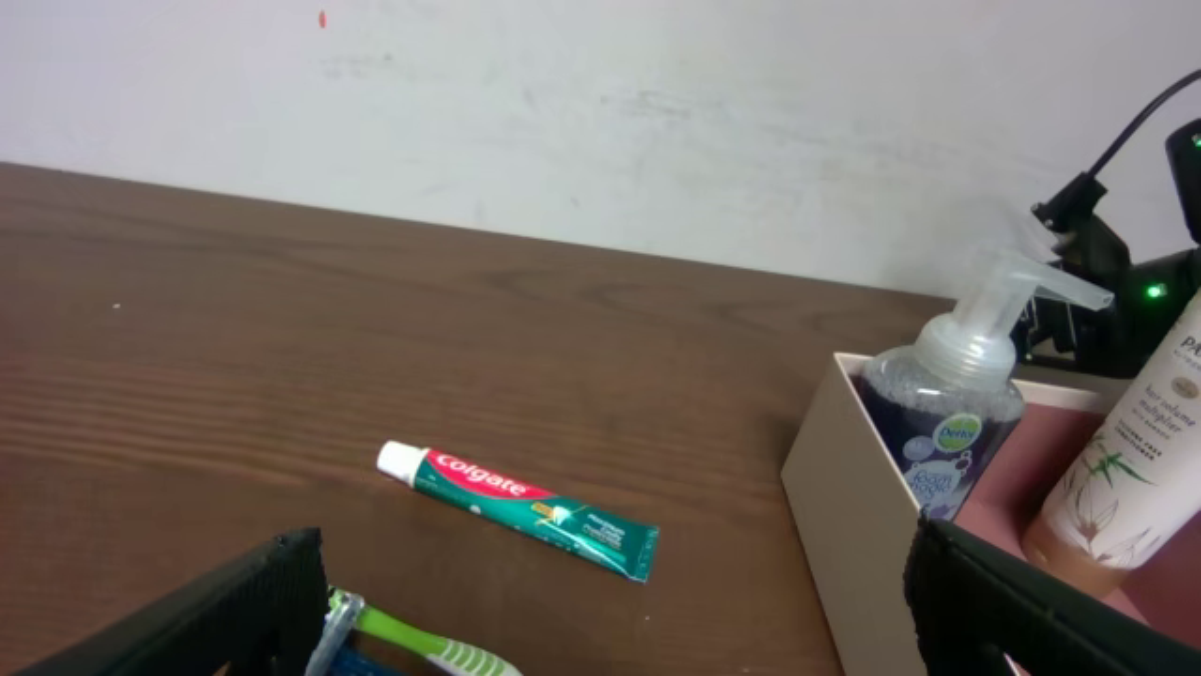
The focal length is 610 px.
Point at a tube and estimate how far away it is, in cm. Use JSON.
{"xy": [610, 541], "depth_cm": 29.6}
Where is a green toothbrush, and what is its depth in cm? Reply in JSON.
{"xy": [415, 641], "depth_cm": 24.0}
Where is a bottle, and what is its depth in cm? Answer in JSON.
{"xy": [941, 397], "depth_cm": 28.4}
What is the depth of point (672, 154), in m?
0.568
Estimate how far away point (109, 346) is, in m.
0.365
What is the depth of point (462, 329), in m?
0.449
